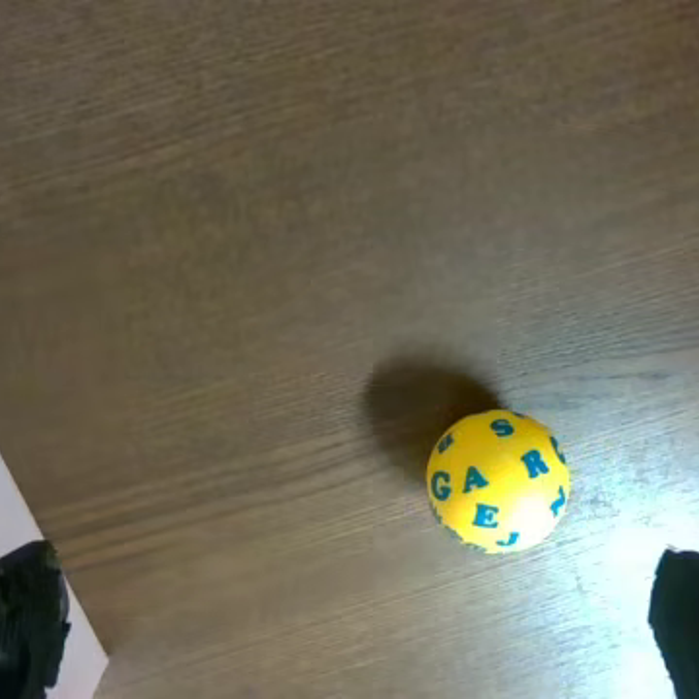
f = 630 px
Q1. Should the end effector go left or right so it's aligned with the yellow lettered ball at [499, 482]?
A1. The answer is right.

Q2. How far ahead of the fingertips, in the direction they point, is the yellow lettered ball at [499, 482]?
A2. That'd be 146 millimetres.

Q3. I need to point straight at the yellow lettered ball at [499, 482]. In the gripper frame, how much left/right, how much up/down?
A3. Shift 55 millimetres right and 91 millimetres down.

